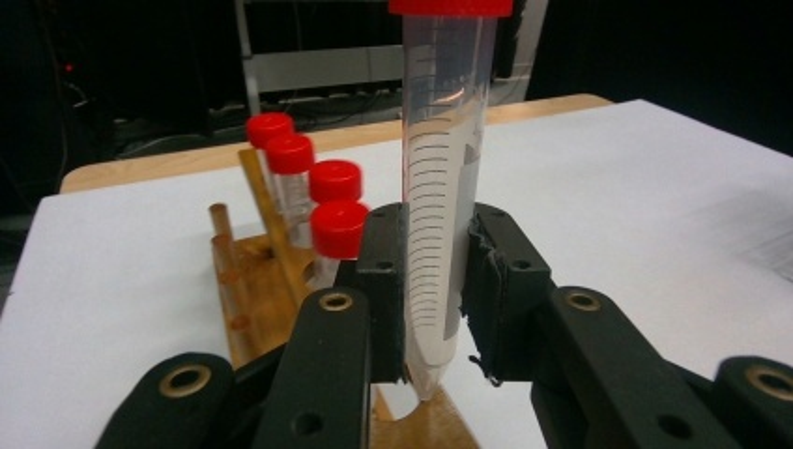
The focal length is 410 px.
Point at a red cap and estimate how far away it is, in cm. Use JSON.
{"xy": [337, 216], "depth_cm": 13.1}
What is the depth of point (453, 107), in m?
0.07
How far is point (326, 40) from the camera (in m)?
1.95
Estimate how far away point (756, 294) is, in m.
0.30
